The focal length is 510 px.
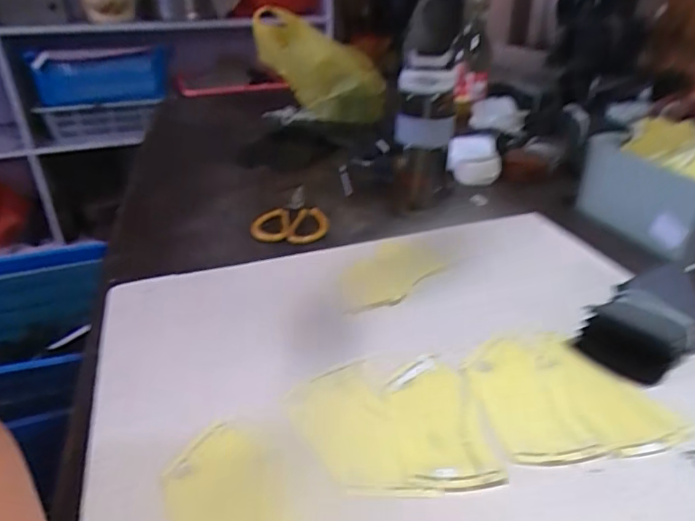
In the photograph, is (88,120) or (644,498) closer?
(644,498)

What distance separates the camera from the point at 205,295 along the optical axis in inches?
23.73

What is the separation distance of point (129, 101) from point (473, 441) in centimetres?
185.7

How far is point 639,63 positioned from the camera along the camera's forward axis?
1.083m

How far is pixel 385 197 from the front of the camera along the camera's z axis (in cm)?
78.1

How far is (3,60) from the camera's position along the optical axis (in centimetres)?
172.5

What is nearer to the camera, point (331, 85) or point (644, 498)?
point (644, 498)

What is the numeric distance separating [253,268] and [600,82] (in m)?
0.915

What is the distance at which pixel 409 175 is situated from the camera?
725mm

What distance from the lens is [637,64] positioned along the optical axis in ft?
3.551

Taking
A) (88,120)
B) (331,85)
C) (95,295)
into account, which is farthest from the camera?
(88,120)

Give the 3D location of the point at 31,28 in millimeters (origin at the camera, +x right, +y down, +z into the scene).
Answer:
(-1078, -792, 1728)

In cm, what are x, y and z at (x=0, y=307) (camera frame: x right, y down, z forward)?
(-99.0, 13.4, 144.7)

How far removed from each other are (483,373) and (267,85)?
1.773m

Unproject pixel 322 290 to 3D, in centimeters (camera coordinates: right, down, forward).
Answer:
(-3.1, 3.6, 62.0)

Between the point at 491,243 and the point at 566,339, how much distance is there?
201 millimetres

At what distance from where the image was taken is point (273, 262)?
2.090 feet

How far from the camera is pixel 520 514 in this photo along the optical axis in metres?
0.344

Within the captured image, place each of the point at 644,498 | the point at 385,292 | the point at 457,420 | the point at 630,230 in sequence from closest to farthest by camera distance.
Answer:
the point at 644,498 < the point at 457,420 < the point at 385,292 < the point at 630,230

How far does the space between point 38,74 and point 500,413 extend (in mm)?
1946

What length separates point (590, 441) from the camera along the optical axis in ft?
1.278

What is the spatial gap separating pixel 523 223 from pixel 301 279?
0.318 m

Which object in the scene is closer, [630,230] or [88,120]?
[630,230]
